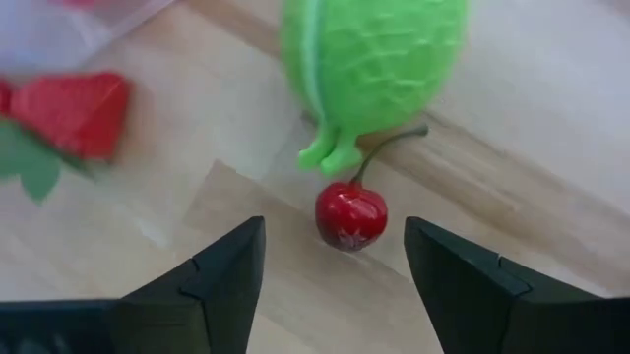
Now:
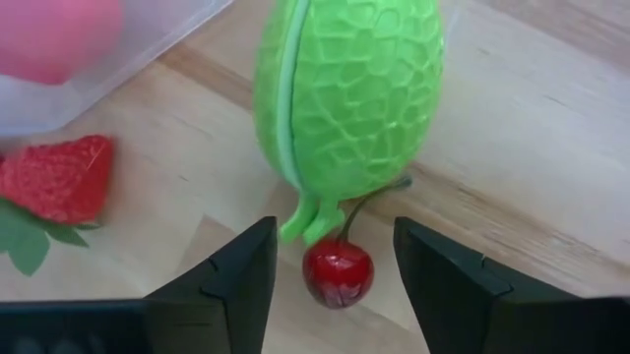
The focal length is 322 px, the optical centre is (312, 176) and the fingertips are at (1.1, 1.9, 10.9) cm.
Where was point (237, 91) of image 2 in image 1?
[260, 36]
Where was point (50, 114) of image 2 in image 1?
[66, 52]
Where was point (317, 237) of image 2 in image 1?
[335, 169]
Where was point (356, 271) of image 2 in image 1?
[369, 217]
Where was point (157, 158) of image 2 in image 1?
[173, 101]
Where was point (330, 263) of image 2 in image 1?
[344, 202]
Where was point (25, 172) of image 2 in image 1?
[38, 100]
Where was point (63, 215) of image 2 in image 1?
[76, 144]
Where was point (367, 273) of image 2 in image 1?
[380, 220]
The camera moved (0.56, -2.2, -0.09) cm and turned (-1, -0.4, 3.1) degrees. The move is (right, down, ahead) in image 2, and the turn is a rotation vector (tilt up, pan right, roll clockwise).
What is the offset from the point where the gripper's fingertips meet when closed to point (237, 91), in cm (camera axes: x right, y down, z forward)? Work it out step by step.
In image 1: (260, 36)
Lens distortion: small
With the camera's turn undone = (260, 36) rotated by (1, 0.4, -3.1) degrees = (254, 32)
Disparity in y = 32 - 91 = -59 px
Pixels from centre = 32 - 176 = -144 px
Depth = (focal length * move down - pixels from centre * move ahead) / disparity = (322 * (-2.2) - (-144) * (-0.09)) / (-59) = (-708.4 - 12.96) / (-59) = -721.36 / (-59) = 12.2 cm
Right of the camera = (x - centre x) * depth / focal length = (237 - 312) * 12.2 / 322 = -2.8 cm
Down from the camera = (y - centre y) * depth / focal length = (91 - 176) * 12.2 / 322 = -3.2 cm
Offset = (right, down, depth) - fingertips = (-2.8, -3.2, 12.2) - (1.1, 1.9, 10.9) = (-3.9, -5.1, 1.3) cm
Between the fingers? no
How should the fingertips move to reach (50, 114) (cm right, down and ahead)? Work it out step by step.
In image 1: (66, 52)
Lens distortion: small
With the camera's turn undone = (66, 52) rotated by (1, 0.4, -3.1) degrees = (61, 60)
Disparity in y = 60 - 114 = -54 px
Pixels from centre = 60 - 176 = -116 px
Depth = (focal length * move down - pixels from centre * move ahead) / disparity = (322 * (-2.2) - (-116) * (-0.09)) / (-54) = (-708.4 - 10.44) / (-54) = -718.84 / (-54) = 13.3 cm
Right of the camera: about -11.0 cm
Down from the camera: about -2.6 cm
Offset = (right, down, depth) - fingertips = (-11.0, -2.6, 13.3) - (1.1, 1.9, 10.9) = (-12.1, -4.5, 2.4) cm
Between the fingers? no
